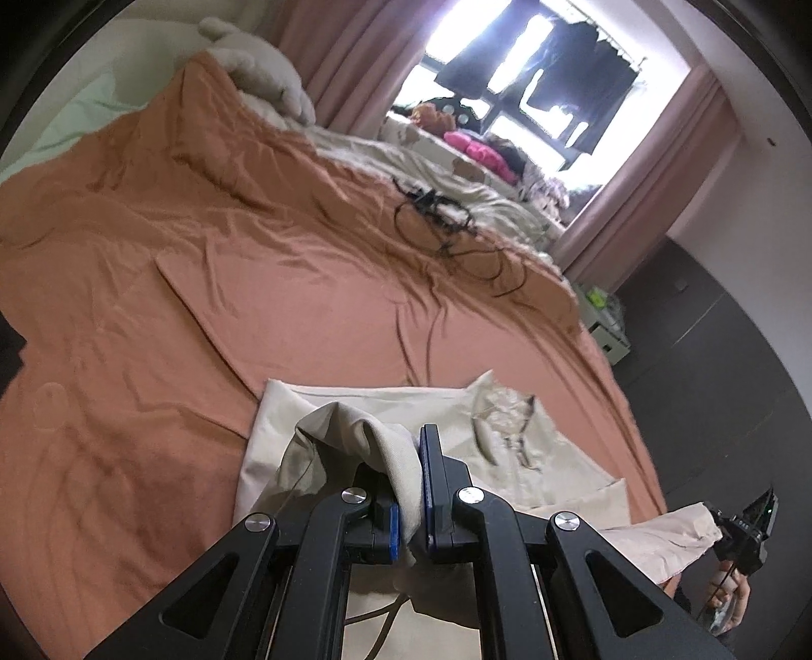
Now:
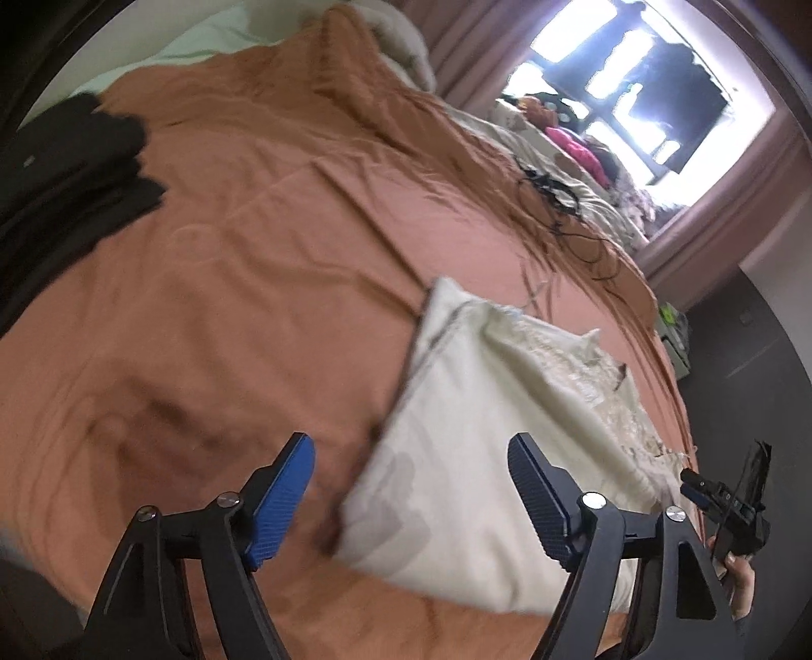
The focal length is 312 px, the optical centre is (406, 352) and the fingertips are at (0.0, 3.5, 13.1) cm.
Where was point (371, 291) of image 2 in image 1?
[197, 425]
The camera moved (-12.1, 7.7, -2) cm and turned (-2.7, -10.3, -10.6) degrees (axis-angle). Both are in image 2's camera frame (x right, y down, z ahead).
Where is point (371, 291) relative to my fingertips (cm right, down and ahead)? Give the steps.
Same point in image 1: (197, 425)
Lens distortion: too large to triangulate
Depth by eye ≈ 28.7 cm
Right of the camera = (x - centre x) × depth / focal length = (371 - 406) × 28.7 / 312 = -3.2 cm
Down from the camera = (y - centre y) × depth / focal length = (291 - 352) × 28.7 / 312 = -5.6 cm
Offset = (right, down, depth) - fingertips = (-3.2, -5.6, 28.7) - (0.0, 3.5, 13.1) = (-3.2, -9.1, 15.6) cm
Would the fingertips close on that exact spot? no
